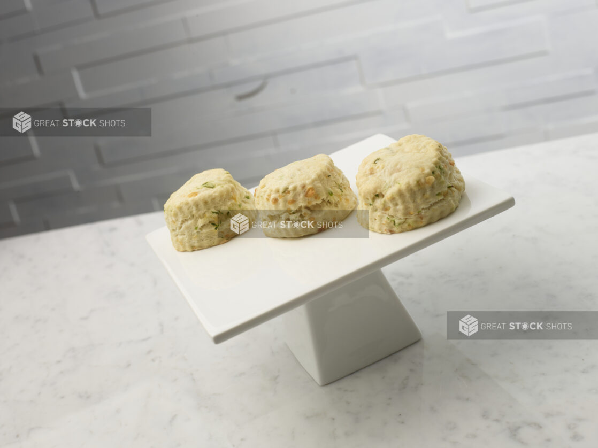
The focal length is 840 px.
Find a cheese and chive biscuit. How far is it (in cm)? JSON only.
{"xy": [408, 186], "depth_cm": 54.5}
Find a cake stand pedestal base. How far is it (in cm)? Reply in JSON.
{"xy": [349, 327], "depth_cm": 59.2}
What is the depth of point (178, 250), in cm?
60.3
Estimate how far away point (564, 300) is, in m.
0.604
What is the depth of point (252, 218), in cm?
61.9
